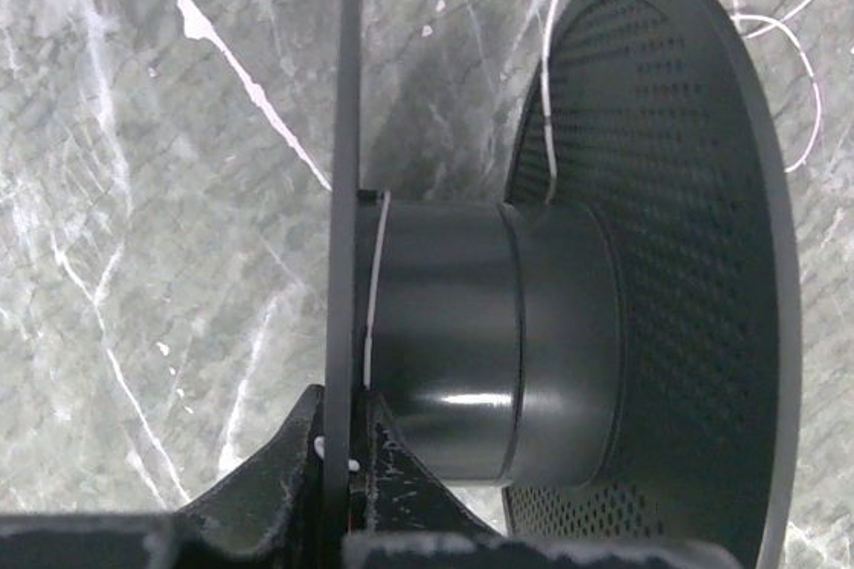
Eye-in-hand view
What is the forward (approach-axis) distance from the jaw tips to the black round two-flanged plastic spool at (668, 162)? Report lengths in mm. 29
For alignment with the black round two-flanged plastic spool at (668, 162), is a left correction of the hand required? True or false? False
